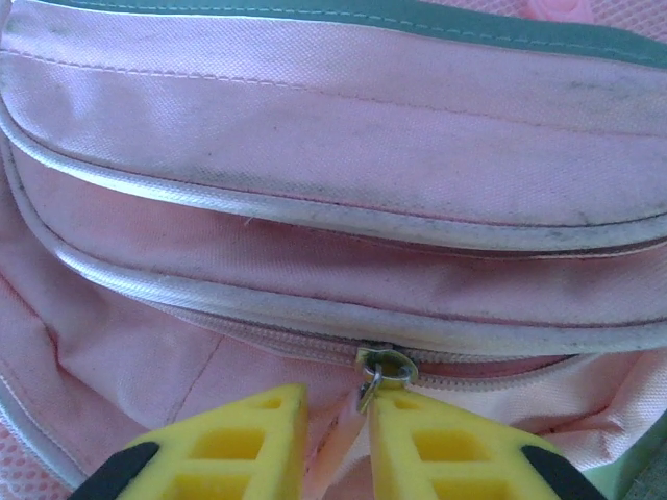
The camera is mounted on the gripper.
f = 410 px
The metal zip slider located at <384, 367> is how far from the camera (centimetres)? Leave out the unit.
8.8
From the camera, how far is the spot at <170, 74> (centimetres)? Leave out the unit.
9.5
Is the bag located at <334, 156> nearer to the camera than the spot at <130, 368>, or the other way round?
bag located at <334, 156>
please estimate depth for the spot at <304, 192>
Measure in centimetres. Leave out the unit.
8.2
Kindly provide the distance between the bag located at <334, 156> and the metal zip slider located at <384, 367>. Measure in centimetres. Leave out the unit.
4.6
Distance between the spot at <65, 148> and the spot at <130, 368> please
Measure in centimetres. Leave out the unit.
6.1
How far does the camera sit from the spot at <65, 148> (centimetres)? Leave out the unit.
9.5
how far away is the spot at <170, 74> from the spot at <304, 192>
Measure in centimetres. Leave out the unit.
4.5
